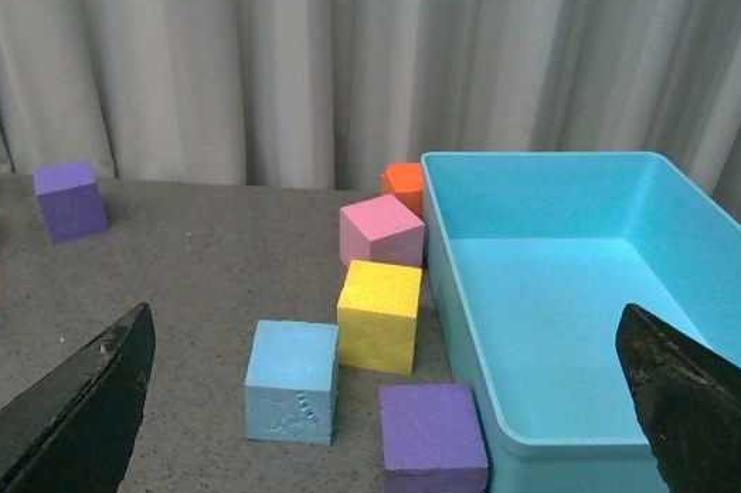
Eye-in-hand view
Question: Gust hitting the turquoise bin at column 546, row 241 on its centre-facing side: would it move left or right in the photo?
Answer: Right

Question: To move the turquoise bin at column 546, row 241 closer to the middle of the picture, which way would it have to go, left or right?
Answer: Left

